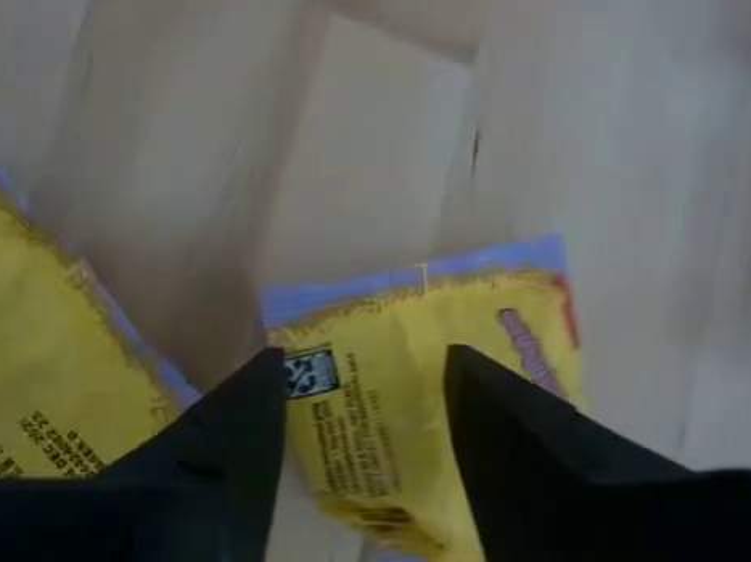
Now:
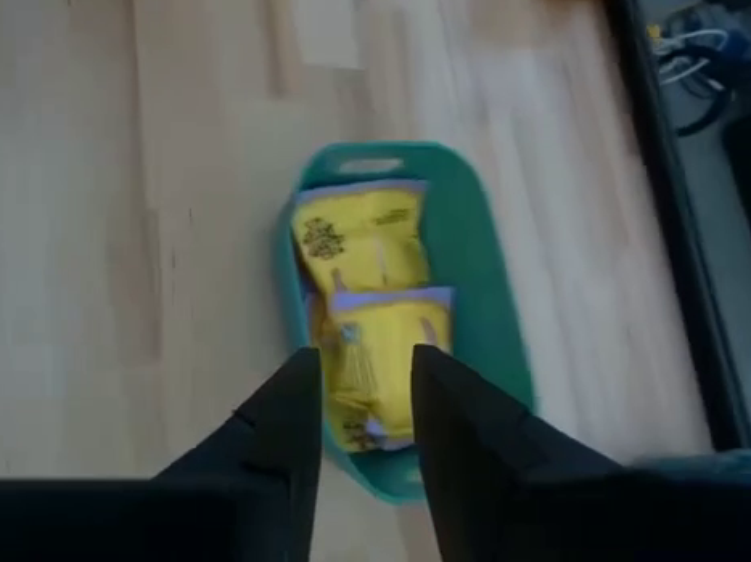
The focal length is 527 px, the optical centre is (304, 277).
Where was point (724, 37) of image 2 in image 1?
out of view
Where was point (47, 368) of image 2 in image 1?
[619, 57]
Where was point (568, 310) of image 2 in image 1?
out of view
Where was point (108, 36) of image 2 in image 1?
out of view
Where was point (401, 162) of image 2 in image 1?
out of view
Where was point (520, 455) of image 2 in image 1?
on the gripper
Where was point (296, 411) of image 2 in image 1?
on the gripper
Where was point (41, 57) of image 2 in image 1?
out of view
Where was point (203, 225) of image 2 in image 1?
out of view
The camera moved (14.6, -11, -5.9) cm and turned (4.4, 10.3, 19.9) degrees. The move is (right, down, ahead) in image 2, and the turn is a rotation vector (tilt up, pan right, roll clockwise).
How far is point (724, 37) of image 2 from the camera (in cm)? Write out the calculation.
Match in image 1: out of view, so can't triangulate
Depth ≈ 200.1 cm
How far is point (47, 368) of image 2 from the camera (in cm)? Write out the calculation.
Match in image 1: (619, 57)
Lens distortion: small
With the camera's turn undone = (619, 57) rotated by (-4.4, -10.3, -19.9) degrees = (421, 48)
Parallax in x = 421 - 47 = 374 px
Pixels from centre = 421 - 304 = 117 px
Depth = (focal length * move right - pixels from centre * move ahead) / parallax = (527 * 14.6 - 117 * (-5.9)) / 374 = (7694.2 - (-690.3)) / 374 = 8384.5 / 374 = 22.4 cm
